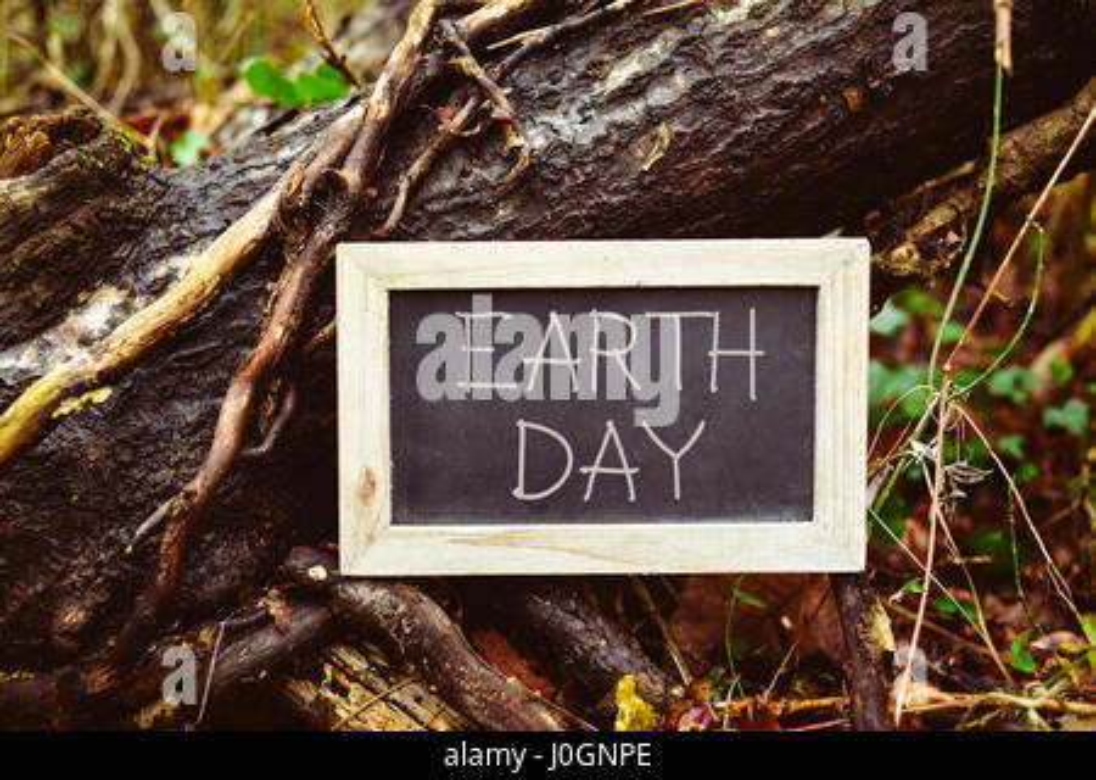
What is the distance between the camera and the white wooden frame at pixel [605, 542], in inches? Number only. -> 20.5
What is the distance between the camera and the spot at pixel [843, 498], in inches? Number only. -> 20.5
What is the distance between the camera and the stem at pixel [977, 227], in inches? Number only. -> 20.5
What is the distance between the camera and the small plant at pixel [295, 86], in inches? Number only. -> 27.3
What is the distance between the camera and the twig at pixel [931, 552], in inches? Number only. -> 19.5
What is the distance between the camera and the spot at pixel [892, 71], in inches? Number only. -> 20.6
